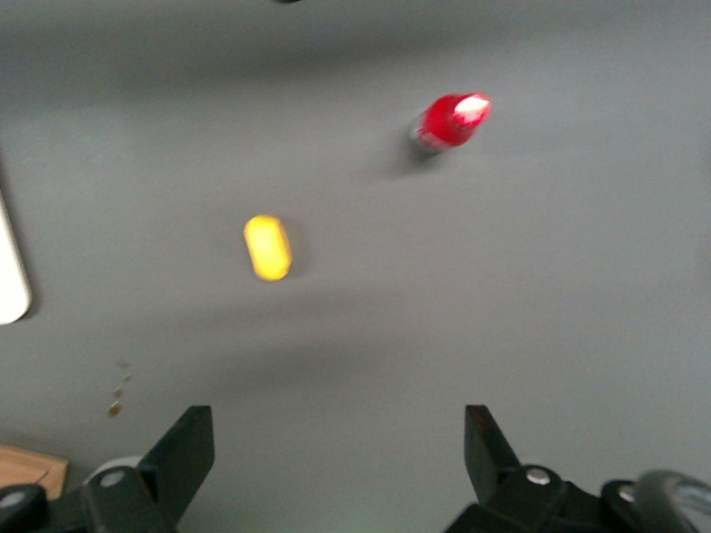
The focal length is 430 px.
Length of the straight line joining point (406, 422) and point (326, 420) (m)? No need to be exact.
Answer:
0.12 m.
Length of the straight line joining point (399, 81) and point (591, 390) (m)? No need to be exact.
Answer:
0.50 m.
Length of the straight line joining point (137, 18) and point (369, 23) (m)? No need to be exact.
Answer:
0.27 m.
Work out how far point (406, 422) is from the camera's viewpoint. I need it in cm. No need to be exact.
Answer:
62 cm.
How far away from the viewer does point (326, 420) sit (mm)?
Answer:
612 mm.
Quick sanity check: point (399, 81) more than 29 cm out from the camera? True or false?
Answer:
True.
